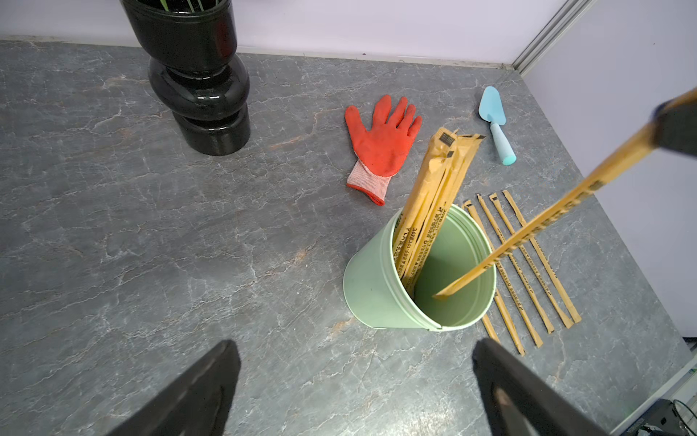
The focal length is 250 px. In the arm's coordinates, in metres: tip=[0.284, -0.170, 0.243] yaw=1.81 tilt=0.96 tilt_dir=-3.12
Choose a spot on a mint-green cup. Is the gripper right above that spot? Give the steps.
Mint-green cup: at (381, 305)
Where the gripper would land: (297, 347)
Error right in the image ≈ 0.063 m
Error up in the image ≈ 0.033 m
Image right, in the arm's axes = (cos(yaw), sin(yaw)) = (cos(1.81), sin(1.81)) = (-0.237, 0.972)
Image up, in the arm's axes = (-sin(yaw), cos(yaw)) = (-0.972, -0.237)
Move = error right · image right + error up · image up = 0.063 · (-0.237, 0.972) + 0.033 · (-0.972, -0.237) = (-0.047, 0.053) m
New position = tip + move = (0.284, -0.170) + (-0.047, 0.053) = (0.237, -0.117) m
Distance to move = √((-0.047)² + 0.053²) = 0.071 m
Lined up (within 0.02 m)? 0.071 ≥ 0.02, so no
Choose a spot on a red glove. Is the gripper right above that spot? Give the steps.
Red glove: at (381, 146)
Where the gripper would land: (297, 347)
Error right in the image ≈ 0.116 m
Error up in the image ≈ 0.293 m
Image right, in the arm's axes = (cos(yaw), sin(yaw)) = (cos(1.81), sin(1.81)) = (-0.237, 0.972)
Image up, in the arm's axes = (-sin(yaw), cos(yaw)) = (-0.972, -0.237)
Move = error right · image right + error up · image up = 0.116 · (-0.237, 0.972) + 0.293 · (-0.972, -0.237) = (-0.312, 0.043) m
New position = tip + move = (0.284, -0.170) + (-0.312, 0.043) = (-0.028, -0.127) m
Distance to move = √((-0.312)² + 0.043²) = 0.315 m
Lined up (within 0.02 m)? 0.315 ≥ 0.02, so no
